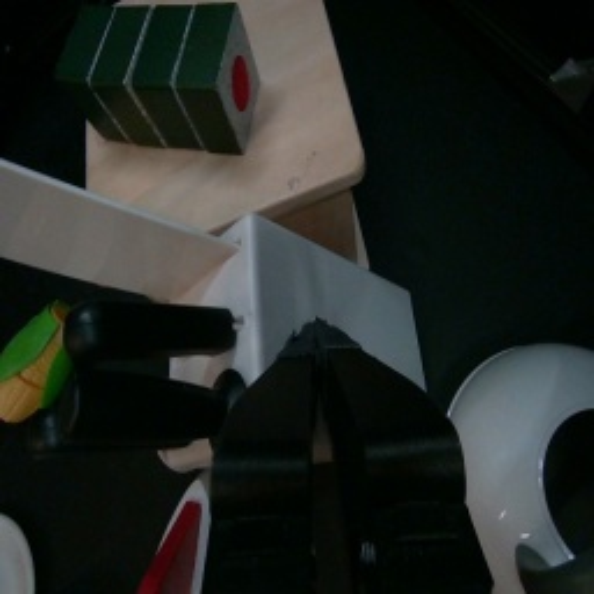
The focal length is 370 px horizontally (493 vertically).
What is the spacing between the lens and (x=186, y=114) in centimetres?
16.5

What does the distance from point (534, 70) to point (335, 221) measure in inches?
7.49

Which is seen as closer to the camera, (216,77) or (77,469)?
(216,77)

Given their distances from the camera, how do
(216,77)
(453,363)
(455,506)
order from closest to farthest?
(455,506)
(216,77)
(453,363)

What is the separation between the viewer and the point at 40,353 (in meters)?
0.265

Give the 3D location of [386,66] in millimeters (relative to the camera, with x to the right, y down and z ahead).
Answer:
(75, -149, 314)

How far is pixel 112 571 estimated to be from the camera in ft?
0.815

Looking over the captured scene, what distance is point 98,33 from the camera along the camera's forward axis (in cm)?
17.2

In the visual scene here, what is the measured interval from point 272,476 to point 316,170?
0.400 feet

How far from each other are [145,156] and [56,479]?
0.209m

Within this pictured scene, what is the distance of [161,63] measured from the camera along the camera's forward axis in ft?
0.516

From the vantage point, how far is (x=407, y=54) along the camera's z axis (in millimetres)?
313

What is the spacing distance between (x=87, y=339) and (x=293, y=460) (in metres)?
0.065

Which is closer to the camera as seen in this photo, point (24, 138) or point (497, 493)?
point (497, 493)

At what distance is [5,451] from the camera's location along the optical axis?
0.292 metres

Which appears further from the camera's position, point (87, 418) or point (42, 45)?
point (42, 45)

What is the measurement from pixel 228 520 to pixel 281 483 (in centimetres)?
1.2

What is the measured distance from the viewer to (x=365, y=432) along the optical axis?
0.076 meters

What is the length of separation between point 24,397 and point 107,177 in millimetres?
161

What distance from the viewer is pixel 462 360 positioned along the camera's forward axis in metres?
0.236

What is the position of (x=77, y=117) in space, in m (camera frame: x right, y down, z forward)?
(-0.228, -0.137, 0.371)

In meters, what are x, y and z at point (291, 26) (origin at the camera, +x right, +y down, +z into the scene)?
(-0.004, -0.106, 0.191)

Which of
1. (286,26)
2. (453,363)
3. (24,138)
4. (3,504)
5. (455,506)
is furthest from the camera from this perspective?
(24,138)
